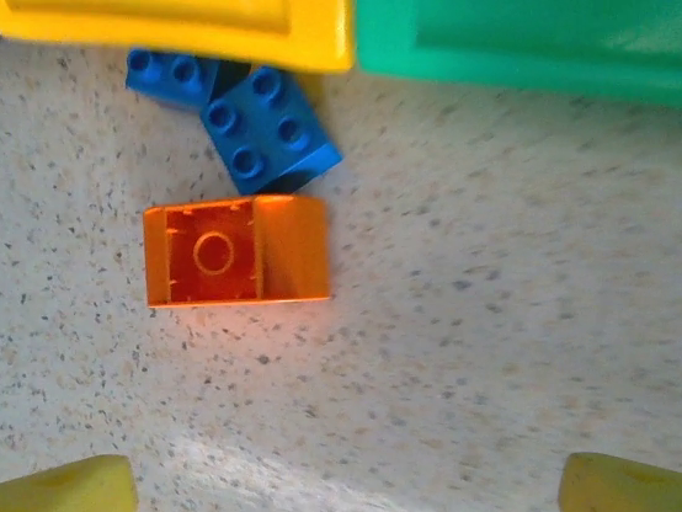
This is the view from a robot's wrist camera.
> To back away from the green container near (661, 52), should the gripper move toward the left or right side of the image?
Left.
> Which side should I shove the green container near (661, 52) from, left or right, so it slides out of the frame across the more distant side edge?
Right.
